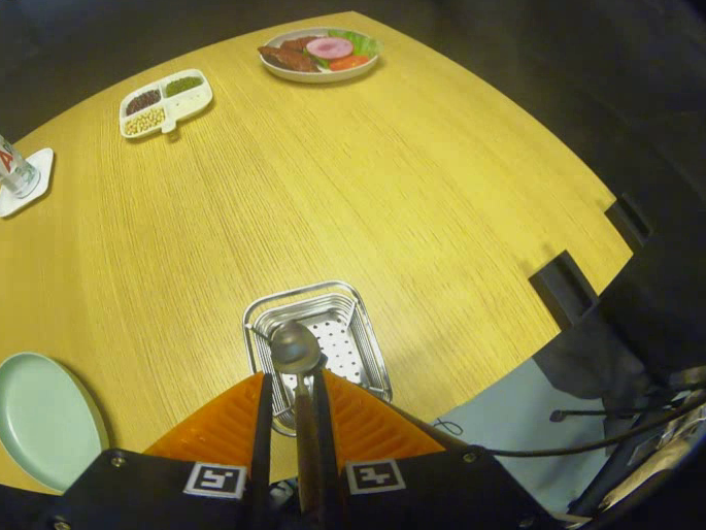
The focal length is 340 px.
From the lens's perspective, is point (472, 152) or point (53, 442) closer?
point (53, 442)

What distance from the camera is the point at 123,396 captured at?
9.62 inches

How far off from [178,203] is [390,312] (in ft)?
0.909

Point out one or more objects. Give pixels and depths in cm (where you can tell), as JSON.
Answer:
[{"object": "table", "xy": [287, 191], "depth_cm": 35.9}, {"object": "holder", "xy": [317, 341]}]

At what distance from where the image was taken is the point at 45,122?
458mm

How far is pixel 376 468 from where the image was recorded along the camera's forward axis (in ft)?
0.234

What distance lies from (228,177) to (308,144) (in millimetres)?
112

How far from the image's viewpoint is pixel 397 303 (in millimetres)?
295

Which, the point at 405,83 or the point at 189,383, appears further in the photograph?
the point at 405,83

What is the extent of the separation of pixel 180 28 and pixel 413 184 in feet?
2.050

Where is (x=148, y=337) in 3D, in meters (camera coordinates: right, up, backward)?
(-0.192, -0.084, -0.275)

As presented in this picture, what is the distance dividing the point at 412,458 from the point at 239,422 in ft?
0.193

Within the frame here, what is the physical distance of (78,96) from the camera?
46.4cm

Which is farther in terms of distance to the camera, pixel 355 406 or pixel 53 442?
pixel 53 442

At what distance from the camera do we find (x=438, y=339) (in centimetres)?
27.9

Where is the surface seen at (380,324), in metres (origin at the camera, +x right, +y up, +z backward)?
(0.025, -0.058, -0.286)

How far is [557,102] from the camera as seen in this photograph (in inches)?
19.17

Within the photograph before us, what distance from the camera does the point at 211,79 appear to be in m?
0.485
